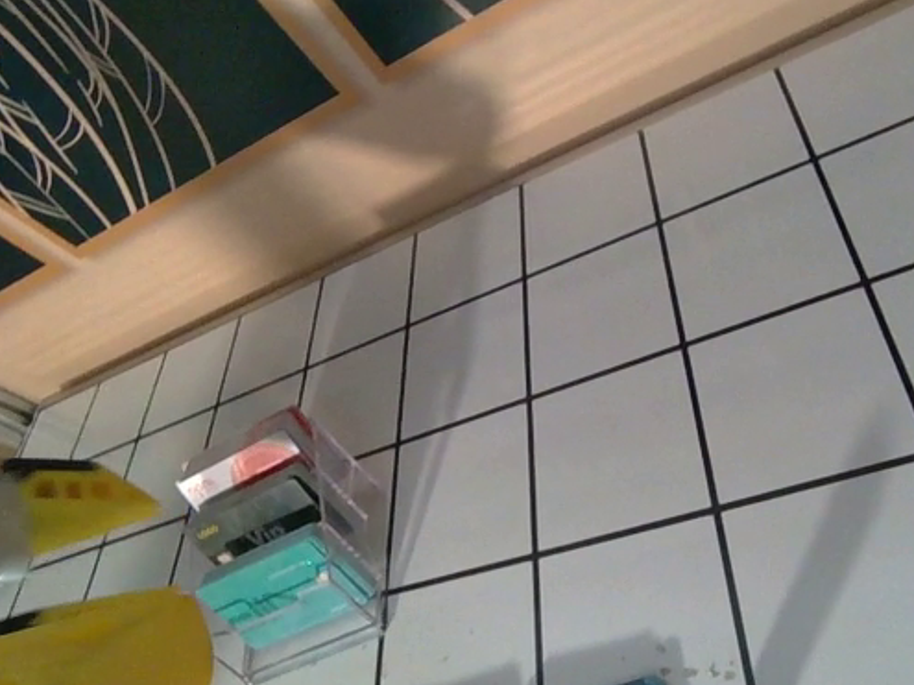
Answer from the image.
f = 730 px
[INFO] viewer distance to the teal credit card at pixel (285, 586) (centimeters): 40.4
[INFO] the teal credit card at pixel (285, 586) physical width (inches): 2.1
